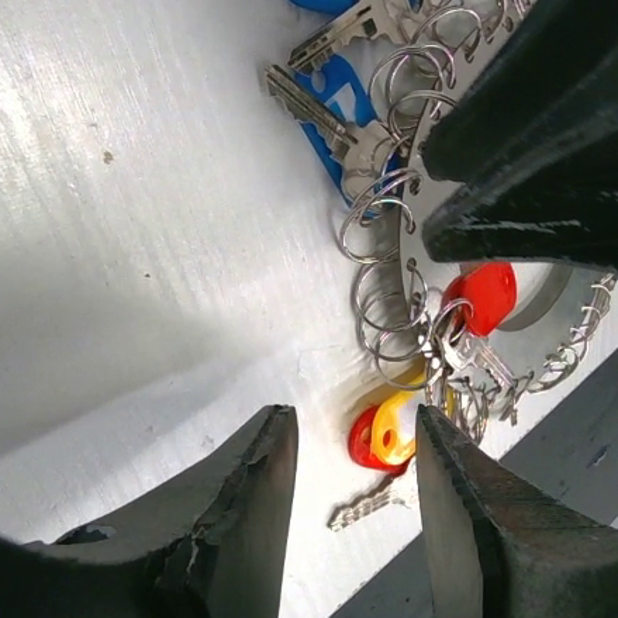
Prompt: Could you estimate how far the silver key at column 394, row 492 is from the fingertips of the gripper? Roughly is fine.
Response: 9 centimeters.

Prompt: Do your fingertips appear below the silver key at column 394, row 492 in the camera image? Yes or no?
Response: No.

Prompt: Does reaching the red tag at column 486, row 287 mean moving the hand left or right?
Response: Right.

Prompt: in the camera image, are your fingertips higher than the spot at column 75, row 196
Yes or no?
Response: No.

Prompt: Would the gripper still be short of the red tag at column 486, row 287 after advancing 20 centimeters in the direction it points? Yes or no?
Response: No.

